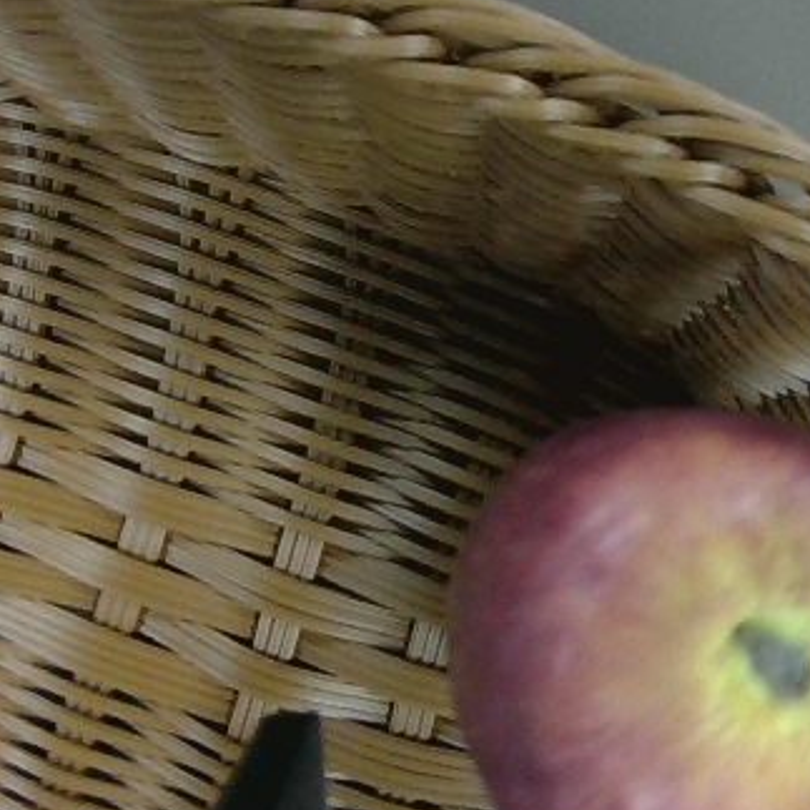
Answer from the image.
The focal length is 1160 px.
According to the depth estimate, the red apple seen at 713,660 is 16.7 centimetres from the camera.
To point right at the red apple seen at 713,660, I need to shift 0.9 centimetres to the right and 0.9 centimetres up.
